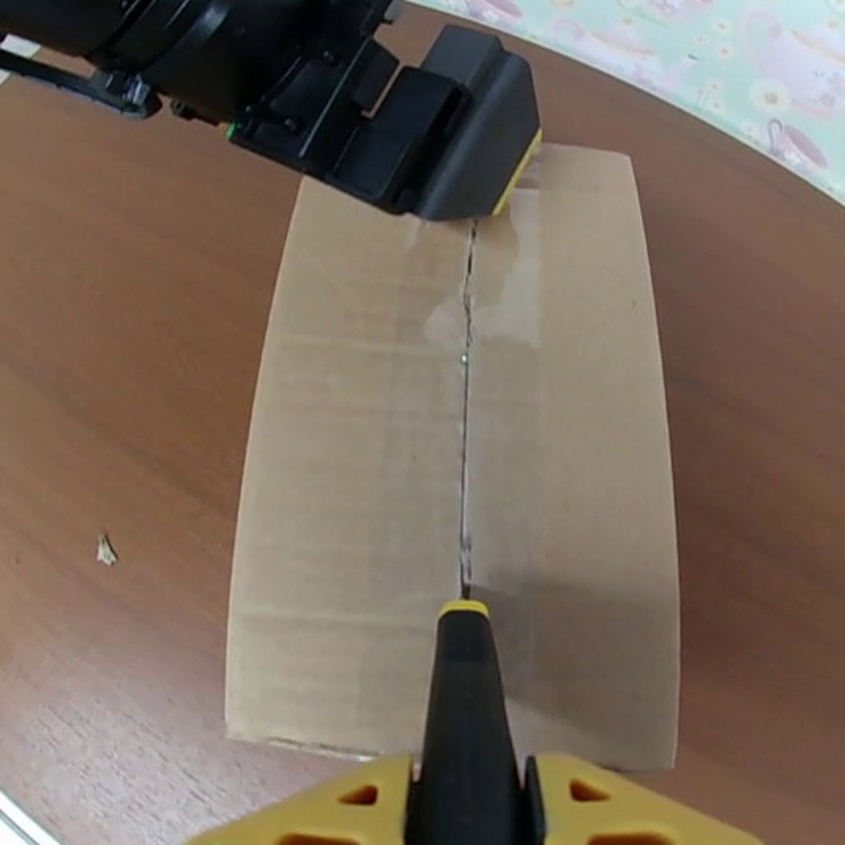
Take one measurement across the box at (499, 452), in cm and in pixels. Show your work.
True size ≈ 12.6 cm
Edge pixels: (250, 440), (669, 461)
Size in pixels = √((669 − 250)² + (461 − 440)²) = 420 px
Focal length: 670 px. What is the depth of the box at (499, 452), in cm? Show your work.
Distance = focal length × true size ÷ size in pixels = 670 × 12.6 ÷ 420 = 20.1 cm
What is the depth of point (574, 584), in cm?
18.1
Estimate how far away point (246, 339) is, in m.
0.380
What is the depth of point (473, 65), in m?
0.169
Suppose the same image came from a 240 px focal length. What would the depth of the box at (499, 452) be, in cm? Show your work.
Distance = focal length × true size ÷ size in pixels = 240 × 12.6 ÷ 420 = 7.2 cm
